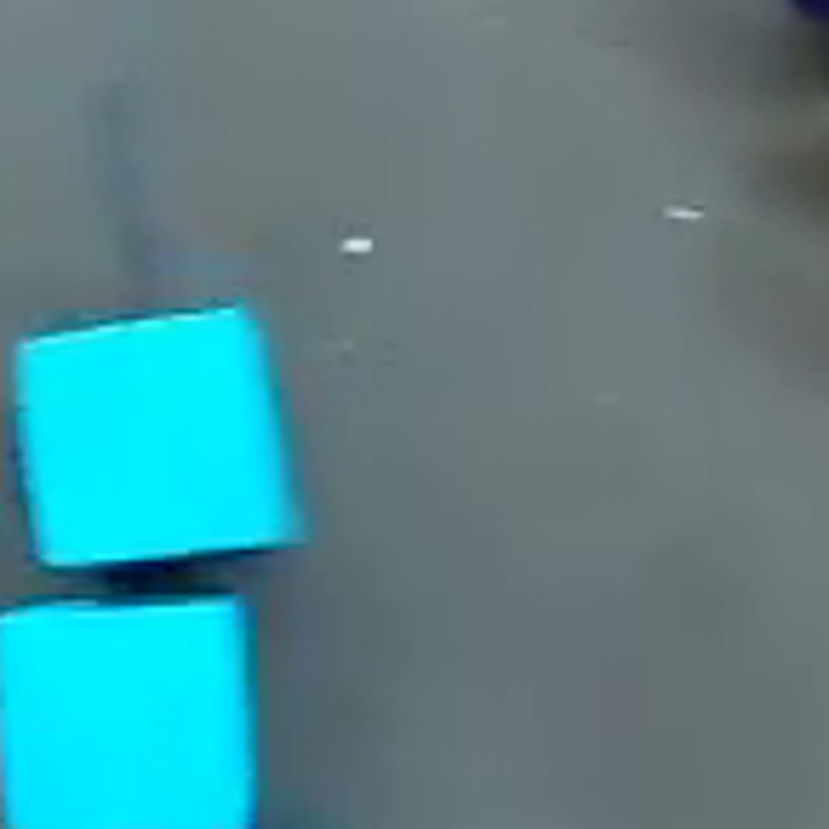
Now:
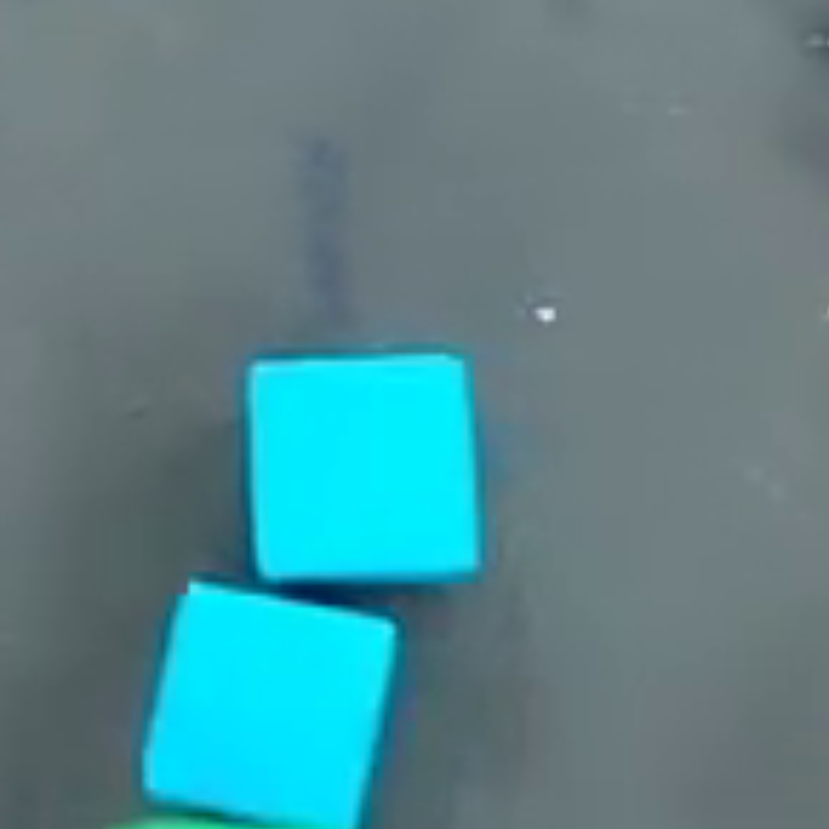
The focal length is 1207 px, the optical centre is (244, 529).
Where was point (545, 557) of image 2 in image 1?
[392, 506]
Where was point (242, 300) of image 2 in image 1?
[44, 261]
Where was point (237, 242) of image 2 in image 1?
[31, 202]
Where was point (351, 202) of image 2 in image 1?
[148, 146]
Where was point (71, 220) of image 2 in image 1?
out of view
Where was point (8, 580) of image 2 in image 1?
out of view
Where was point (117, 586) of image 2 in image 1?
out of view
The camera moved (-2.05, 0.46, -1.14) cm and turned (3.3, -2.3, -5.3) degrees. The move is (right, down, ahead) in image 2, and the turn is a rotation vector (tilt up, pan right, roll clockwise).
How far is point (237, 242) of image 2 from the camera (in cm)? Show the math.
In image 1: (31, 202)
Lens distortion: too large to triangulate
Depth ≈ 19.7 cm
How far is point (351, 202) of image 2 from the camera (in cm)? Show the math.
In image 1: (148, 146)
Lens distortion: too large to triangulate
Depth ≈ 19.6 cm
